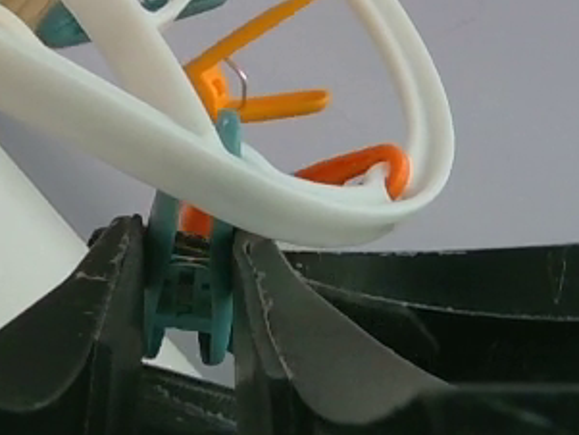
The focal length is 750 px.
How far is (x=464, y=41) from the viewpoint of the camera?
740 mm

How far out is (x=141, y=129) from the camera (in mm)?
109

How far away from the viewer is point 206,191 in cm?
12.0

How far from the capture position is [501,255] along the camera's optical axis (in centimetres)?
20.7

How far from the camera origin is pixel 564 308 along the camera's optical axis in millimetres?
202

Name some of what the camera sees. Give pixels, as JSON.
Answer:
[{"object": "teal clip", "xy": [191, 289]}]

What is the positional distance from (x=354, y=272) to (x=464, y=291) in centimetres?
2.9

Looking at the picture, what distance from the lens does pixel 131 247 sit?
122 millimetres

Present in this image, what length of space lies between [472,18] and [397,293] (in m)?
0.591

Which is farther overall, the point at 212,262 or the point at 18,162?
the point at 18,162

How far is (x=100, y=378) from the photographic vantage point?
0.243 feet

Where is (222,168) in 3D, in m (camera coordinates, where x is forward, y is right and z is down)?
(0.118, -0.011, -0.008)

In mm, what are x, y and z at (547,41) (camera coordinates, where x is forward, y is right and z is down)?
(725, 238, -165)

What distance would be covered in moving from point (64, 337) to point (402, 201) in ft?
0.285

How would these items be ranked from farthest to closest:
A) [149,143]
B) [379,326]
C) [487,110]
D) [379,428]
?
[487,110] > [379,326] > [149,143] > [379,428]

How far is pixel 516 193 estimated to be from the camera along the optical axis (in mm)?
783

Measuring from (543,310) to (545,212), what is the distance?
2.007 feet

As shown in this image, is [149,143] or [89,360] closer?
[89,360]
